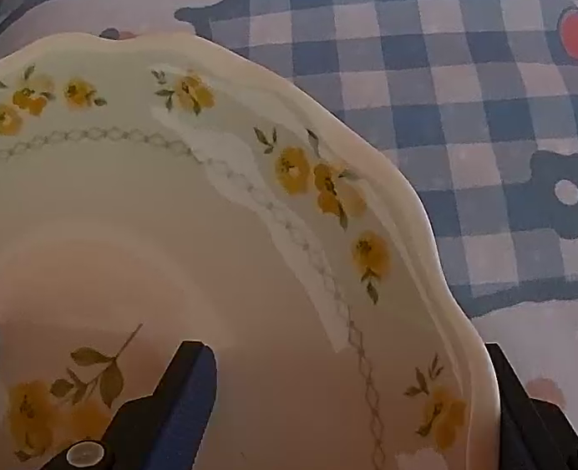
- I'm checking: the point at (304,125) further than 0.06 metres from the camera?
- yes
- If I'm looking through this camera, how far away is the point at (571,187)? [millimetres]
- 134 millimetres
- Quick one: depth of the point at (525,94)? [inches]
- 5.7 inches
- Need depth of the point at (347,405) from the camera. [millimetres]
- 108 millimetres
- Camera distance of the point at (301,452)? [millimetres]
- 110 millimetres
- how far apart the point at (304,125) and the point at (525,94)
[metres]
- 0.083 metres
